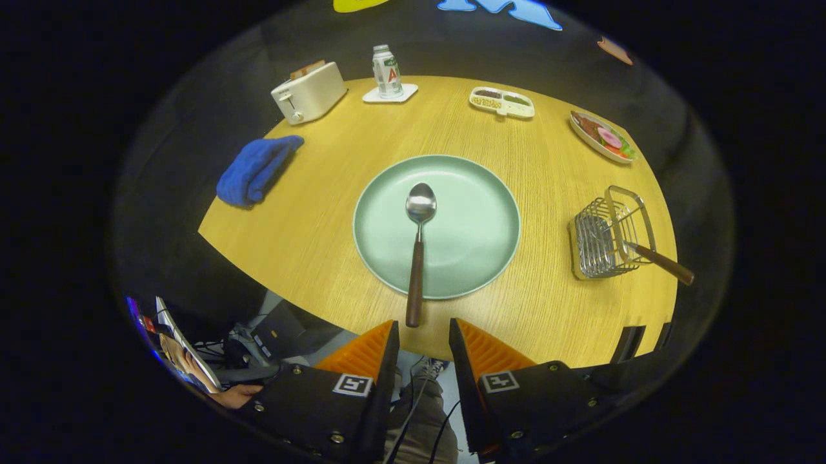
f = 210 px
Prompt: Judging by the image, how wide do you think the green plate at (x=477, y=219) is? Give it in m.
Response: 0.207 meters

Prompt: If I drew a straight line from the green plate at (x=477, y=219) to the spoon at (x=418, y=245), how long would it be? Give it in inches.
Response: 3.5 inches

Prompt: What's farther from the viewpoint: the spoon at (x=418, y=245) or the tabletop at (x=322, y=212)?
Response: the tabletop

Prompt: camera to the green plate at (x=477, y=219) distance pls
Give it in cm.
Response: 26.4 centimeters

